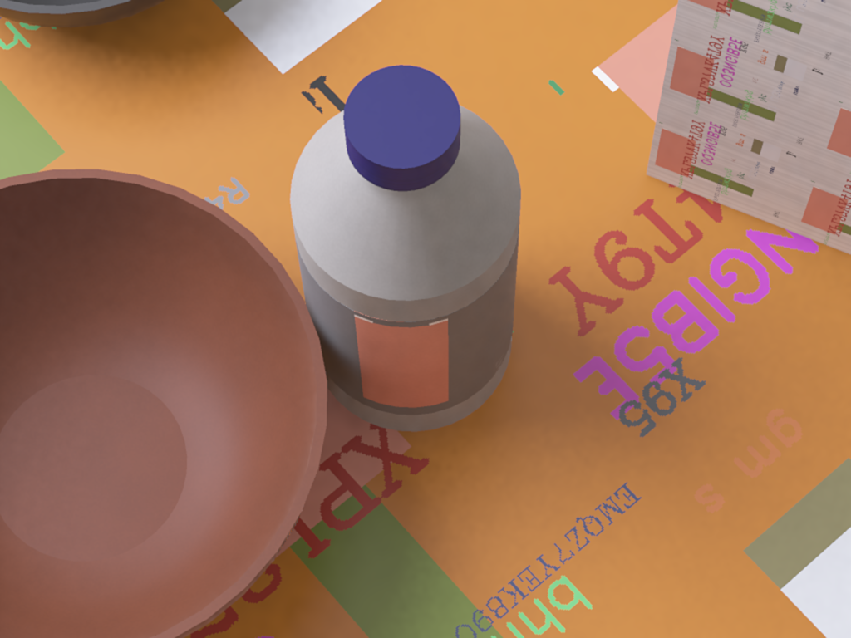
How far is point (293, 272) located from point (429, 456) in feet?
0.253

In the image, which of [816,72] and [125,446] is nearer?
[816,72]

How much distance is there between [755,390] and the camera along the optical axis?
66.4 centimetres

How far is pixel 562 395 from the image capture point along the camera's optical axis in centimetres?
66.5

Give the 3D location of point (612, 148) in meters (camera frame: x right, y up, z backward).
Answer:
(0.062, 0.057, -0.699)

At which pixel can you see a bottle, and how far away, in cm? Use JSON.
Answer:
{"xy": [408, 251], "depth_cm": 55.7}

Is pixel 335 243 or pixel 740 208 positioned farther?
pixel 740 208

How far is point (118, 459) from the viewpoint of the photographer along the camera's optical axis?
65.4 cm

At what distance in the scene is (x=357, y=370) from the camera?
2.043 feet

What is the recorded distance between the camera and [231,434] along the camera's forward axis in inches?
25.66

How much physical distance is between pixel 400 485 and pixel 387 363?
5.9 centimetres

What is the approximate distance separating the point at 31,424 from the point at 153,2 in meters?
0.143

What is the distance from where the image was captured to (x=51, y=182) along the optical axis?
635mm

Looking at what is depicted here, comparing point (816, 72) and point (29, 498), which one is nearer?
point (816, 72)

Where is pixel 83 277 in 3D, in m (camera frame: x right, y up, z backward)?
(-0.107, 0.013, -0.661)

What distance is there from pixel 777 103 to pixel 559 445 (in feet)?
0.414

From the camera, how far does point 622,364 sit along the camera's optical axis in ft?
2.193

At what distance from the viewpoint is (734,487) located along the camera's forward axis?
2.139ft
